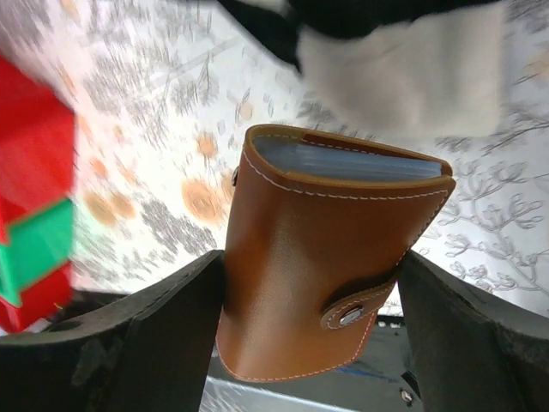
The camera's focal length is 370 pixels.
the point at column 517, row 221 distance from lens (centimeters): 18.3
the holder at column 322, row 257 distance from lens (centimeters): 11.0
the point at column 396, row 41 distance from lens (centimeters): 14.2
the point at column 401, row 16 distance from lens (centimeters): 14.1
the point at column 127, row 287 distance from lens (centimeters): 46.3
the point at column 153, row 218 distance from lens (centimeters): 35.4
